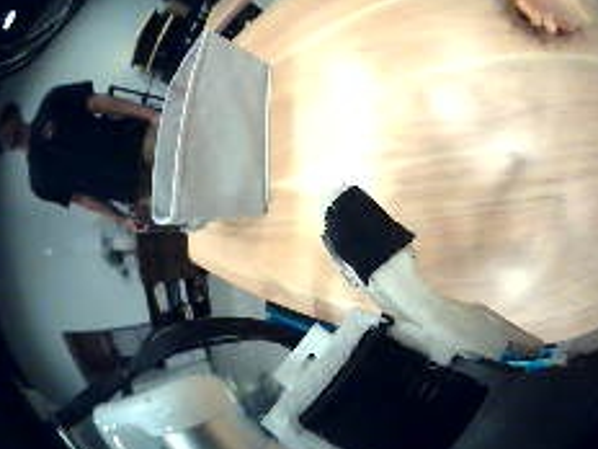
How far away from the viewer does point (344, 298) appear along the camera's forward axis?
25.7 cm

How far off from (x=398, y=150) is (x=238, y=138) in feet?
0.799

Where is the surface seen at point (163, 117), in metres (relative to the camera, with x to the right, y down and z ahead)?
(-0.334, -0.239, 0.366)

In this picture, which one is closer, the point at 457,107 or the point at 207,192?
the point at 457,107

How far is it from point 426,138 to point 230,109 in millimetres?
291

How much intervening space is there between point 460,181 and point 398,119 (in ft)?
0.328

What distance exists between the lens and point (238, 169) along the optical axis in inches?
11.63

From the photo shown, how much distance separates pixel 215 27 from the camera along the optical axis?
1.443 ft

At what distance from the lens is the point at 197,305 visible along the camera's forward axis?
2.439 meters

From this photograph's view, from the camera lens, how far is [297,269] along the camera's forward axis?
31.0cm

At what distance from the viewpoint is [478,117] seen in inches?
4.96

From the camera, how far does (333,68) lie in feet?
0.762

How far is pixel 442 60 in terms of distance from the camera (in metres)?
0.134

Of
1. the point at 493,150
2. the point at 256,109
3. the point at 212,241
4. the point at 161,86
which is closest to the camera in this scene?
the point at 493,150

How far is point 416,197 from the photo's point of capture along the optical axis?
0.185 meters

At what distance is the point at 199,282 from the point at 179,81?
8.599ft

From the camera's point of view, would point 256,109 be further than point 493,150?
Yes

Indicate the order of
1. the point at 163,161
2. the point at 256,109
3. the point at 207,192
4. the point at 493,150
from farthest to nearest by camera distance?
the point at 163,161
the point at 256,109
the point at 207,192
the point at 493,150

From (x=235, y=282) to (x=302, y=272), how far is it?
0.216 m

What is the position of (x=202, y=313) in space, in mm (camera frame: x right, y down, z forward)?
(-1335, 1257, 2475)

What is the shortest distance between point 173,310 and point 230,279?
8.095 feet

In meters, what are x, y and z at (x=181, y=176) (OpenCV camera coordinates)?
(-0.156, -0.057, 0.230)

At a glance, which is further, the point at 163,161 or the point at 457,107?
the point at 163,161
